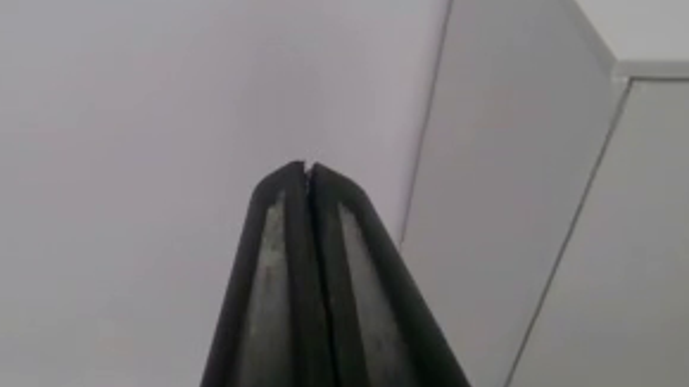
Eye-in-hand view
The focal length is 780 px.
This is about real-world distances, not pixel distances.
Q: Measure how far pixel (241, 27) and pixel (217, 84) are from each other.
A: About 0.065 metres, straight-line.
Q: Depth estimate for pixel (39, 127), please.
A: It's about 0.747 metres away.
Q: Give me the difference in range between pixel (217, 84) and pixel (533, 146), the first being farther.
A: Looks like 0.221 metres.
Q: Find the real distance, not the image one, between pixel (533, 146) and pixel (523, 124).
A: Around 0.024 metres, point to point.
